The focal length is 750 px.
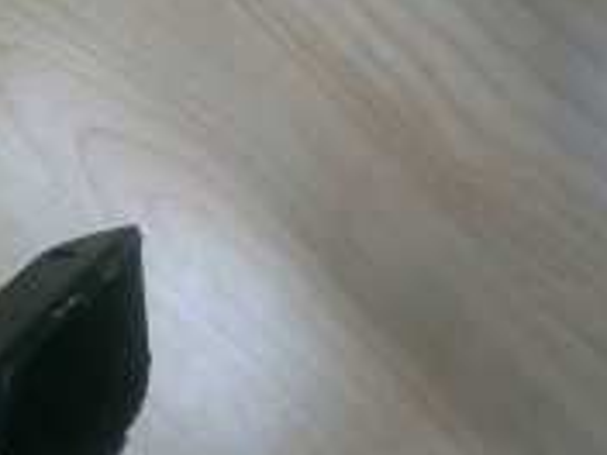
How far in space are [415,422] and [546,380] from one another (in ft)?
0.107

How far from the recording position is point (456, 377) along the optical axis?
6.88 inches

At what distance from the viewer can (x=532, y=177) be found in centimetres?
17.2

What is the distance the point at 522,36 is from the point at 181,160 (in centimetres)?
8.4

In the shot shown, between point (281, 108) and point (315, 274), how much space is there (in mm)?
39

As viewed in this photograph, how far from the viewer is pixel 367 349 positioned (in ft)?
0.578

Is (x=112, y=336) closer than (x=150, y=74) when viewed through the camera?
Yes

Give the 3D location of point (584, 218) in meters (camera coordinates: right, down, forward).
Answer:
(0.066, -0.002, 0.171)

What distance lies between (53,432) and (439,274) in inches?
4.49

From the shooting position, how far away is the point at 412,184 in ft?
0.571

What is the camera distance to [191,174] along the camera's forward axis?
17.8 centimetres

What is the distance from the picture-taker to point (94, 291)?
85mm

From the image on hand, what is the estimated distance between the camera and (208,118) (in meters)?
0.177

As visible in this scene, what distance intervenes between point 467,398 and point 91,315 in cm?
11.4

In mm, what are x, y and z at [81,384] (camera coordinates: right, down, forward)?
(-24, 17, 82)

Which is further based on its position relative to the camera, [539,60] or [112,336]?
[539,60]

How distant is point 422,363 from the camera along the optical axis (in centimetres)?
17.5

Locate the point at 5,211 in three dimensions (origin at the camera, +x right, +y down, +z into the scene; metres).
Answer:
(-0.070, -0.004, 0.182)

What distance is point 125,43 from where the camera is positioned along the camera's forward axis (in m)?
0.178

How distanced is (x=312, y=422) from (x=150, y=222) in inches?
2.39
